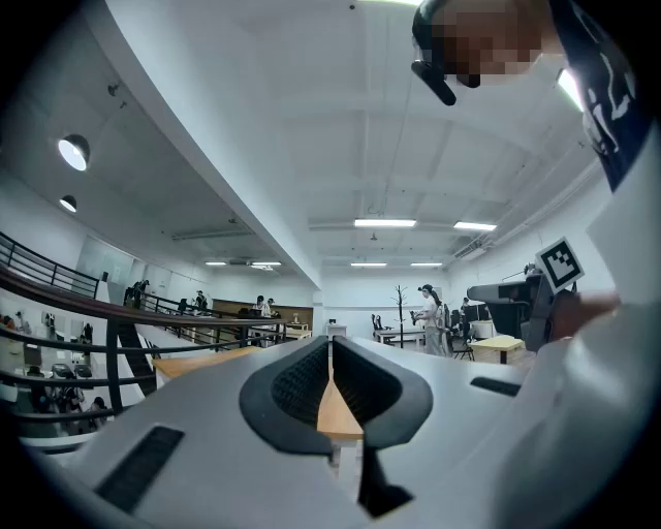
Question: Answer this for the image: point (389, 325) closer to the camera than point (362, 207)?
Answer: no

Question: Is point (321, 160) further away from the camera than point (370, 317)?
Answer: no

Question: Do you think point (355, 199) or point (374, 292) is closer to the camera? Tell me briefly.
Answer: I'd say point (355, 199).

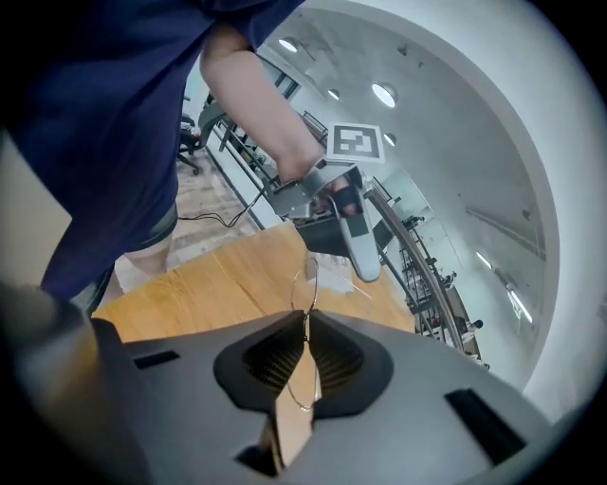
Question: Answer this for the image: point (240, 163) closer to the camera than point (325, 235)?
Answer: no

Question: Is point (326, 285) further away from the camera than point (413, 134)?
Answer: no

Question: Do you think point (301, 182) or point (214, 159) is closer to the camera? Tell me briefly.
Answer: I'd say point (301, 182).

